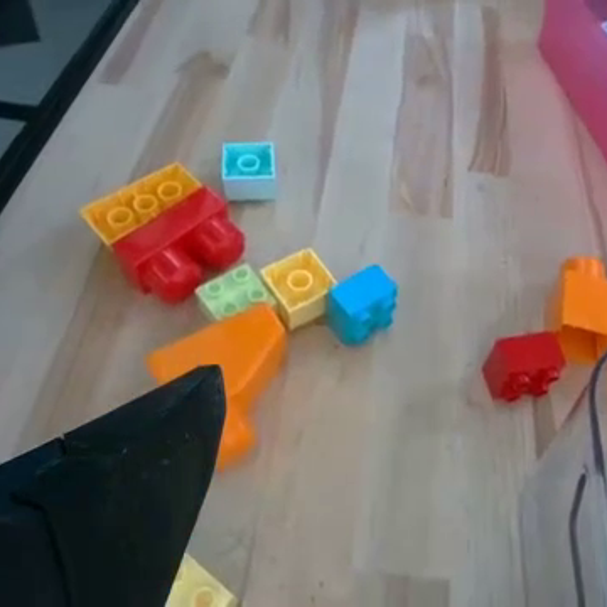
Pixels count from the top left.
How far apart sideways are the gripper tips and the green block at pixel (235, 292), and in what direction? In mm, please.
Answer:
89 mm left.
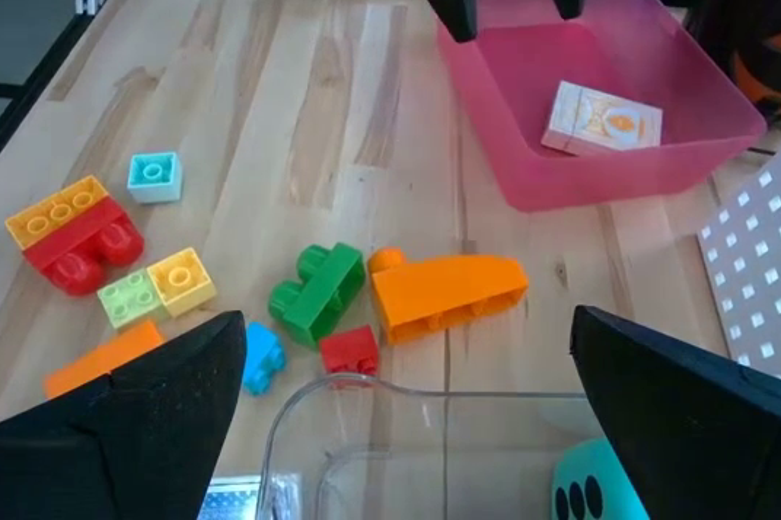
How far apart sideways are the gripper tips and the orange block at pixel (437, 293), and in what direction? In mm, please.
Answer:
28 mm right.
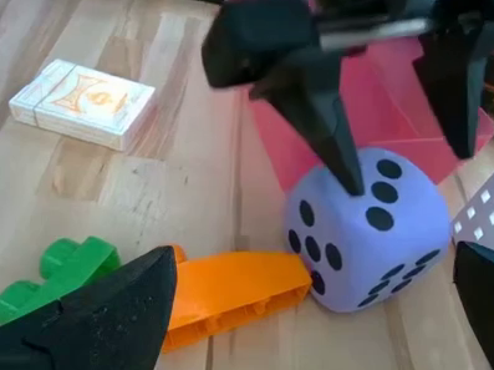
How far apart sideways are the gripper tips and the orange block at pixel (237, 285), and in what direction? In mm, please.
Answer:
40 mm left.
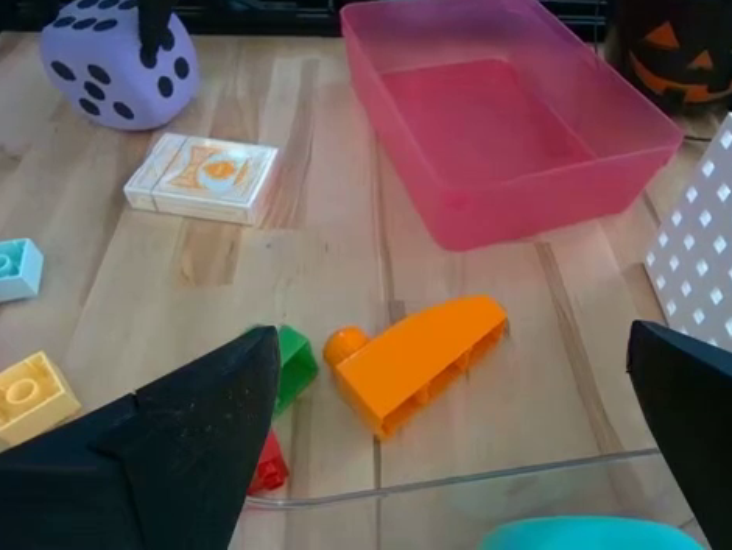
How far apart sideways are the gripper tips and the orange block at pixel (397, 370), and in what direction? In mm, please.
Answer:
22 mm left.
